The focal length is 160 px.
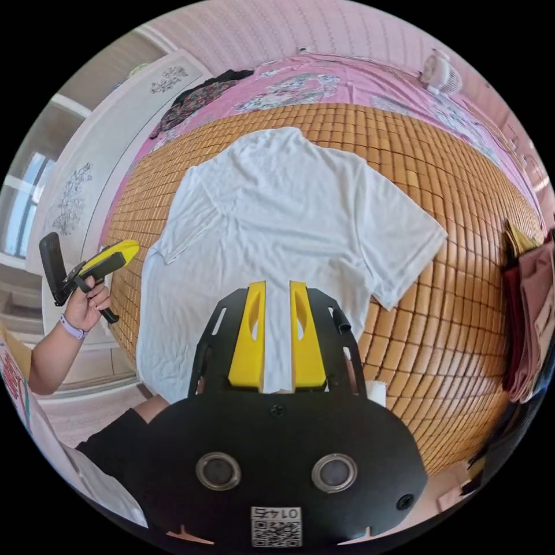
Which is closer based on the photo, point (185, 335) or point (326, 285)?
point (326, 285)

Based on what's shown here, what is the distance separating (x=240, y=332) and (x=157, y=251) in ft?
1.170

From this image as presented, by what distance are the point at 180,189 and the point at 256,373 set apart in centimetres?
42.7

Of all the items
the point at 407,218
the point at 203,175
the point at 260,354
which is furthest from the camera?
the point at 203,175

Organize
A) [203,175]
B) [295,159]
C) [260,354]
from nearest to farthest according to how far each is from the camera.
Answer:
1. [260,354]
2. [295,159]
3. [203,175]

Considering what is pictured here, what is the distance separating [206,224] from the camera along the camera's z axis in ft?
0.876

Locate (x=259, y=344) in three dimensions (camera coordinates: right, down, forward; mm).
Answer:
(-9, 28, 72)

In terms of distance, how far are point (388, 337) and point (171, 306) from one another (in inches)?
13.97

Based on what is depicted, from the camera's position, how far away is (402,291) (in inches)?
6.52

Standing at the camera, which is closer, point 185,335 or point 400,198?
point 400,198

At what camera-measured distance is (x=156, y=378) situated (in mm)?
273

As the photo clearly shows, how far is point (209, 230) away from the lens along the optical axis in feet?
0.861

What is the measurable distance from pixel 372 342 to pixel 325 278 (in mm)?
98

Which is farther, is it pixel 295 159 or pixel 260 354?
pixel 295 159

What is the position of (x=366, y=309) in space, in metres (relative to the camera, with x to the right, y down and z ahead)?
(0.103, 0.029, 0.172)

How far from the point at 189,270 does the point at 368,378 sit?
0.321m

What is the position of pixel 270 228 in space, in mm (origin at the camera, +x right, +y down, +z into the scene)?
(-12, -81, 230)

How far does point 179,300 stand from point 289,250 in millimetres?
215

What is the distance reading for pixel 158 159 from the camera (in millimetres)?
419

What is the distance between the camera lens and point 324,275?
195 millimetres

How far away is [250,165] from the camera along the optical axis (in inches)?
10.20

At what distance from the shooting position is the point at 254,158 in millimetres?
259

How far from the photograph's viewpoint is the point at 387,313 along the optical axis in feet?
0.553
